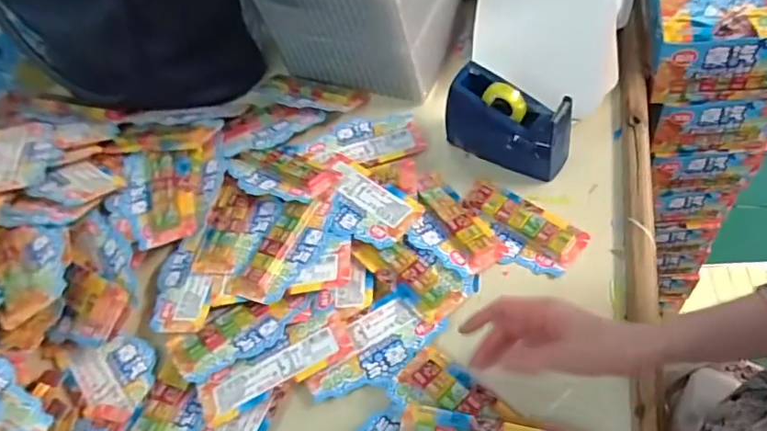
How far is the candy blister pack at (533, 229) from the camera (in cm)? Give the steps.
Edges: (463, 199), (574, 263)
True size ≈ 13.6 cm
Size in the image = √((574 - 463)² + (263 - 199)²) = 128 px
Focal length ≈ 520 px
Distance from the camera = focal length · true size / size in the image = 520 · 13.6 / 128 = 55.2 cm
